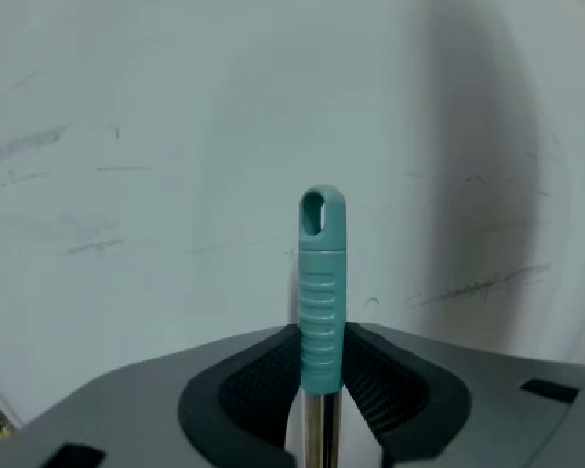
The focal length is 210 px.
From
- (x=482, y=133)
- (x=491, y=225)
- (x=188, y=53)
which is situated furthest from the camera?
(x=491, y=225)

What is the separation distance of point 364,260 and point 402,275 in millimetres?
40

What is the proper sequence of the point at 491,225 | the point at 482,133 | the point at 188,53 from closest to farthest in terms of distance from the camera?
the point at 188,53 < the point at 482,133 < the point at 491,225

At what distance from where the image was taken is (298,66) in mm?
123

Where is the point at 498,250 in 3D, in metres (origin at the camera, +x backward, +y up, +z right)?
(-0.169, -0.022, 0.230)

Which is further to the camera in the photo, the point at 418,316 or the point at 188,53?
the point at 418,316

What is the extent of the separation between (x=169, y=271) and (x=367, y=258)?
0.497ft

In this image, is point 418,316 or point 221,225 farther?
point 418,316

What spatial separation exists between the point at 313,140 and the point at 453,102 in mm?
139

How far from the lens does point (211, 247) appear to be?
5.70 inches

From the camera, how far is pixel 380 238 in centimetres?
15.4

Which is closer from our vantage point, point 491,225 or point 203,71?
point 203,71

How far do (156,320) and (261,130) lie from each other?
169mm

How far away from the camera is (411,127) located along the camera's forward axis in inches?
5.41

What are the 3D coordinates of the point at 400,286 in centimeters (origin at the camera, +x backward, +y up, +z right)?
(-16.4, -4.7, 9.3)

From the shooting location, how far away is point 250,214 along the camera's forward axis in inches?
5.61

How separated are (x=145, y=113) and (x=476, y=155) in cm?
28.1

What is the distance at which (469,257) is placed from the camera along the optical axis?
0.545 ft

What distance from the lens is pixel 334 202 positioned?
0.10 metres

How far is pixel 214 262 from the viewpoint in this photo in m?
0.15

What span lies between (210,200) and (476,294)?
0.28 meters

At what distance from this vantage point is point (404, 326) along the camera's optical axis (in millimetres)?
174

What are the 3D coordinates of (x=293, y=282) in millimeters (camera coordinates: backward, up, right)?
(-155, -36, 0)
